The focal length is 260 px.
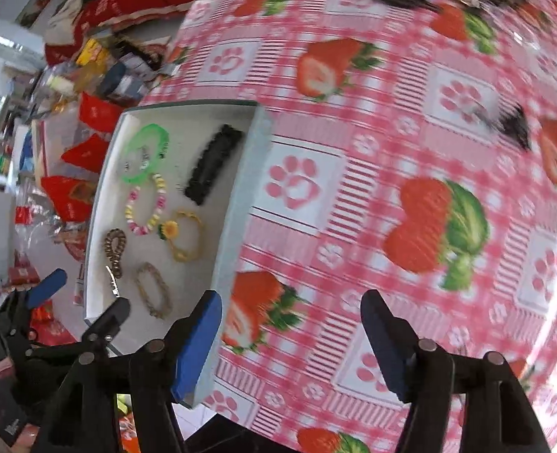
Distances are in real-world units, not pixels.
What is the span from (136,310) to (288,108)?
0.281 metres

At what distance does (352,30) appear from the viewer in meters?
0.203

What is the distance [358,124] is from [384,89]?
45 millimetres

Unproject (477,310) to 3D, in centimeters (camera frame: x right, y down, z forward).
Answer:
(16.0, 6.8, 15.1)

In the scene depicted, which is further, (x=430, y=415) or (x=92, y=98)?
(x=92, y=98)

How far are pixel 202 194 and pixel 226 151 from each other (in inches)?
1.80

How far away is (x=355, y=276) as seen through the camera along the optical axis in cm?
19.0

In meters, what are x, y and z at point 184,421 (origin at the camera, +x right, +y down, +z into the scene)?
(-0.477, 0.945, 0.914)

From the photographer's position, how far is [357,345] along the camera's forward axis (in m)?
0.186

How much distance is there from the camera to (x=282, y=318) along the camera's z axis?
0.684ft

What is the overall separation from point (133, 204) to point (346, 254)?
246 millimetres

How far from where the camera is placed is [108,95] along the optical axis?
1.547ft

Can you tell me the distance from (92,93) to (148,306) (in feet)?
2.114

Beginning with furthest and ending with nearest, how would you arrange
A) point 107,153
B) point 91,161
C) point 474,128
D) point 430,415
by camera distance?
point 91,161
point 107,153
point 474,128
point 430,415

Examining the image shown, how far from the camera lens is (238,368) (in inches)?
8.72

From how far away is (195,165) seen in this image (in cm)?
24.5

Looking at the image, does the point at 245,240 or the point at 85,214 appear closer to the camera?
the point at 245,240

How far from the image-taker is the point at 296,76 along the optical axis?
220 mm

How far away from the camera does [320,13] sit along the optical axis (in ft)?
0.712

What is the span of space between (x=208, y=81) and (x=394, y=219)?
9.92 inches

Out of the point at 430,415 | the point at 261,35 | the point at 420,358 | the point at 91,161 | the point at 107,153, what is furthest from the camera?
the point at 91,161

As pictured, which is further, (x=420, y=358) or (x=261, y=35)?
(x=261, y=35)

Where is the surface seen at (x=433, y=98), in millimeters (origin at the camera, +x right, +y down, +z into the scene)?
(136, -115, 174)
